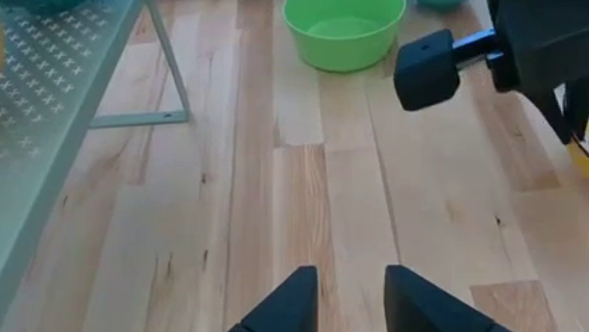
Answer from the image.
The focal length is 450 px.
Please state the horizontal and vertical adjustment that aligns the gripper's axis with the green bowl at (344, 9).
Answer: 0.023 m to the right, 0.093 m up.
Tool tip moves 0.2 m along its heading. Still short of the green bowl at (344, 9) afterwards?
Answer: Yes.
